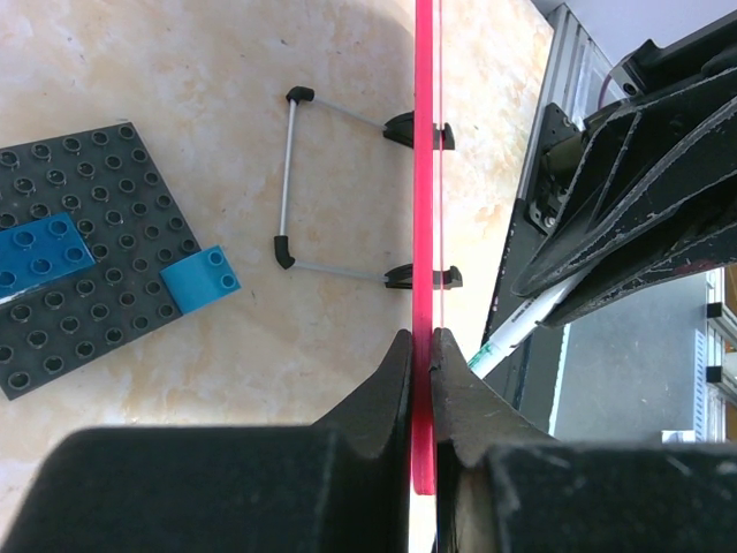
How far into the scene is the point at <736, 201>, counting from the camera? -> Approximately 138 mm.
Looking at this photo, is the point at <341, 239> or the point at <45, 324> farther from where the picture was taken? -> The point at <341, 239> is the farther one.
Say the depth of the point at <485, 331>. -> 507 mm.
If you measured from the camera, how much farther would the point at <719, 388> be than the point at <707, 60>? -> About 629 mm.
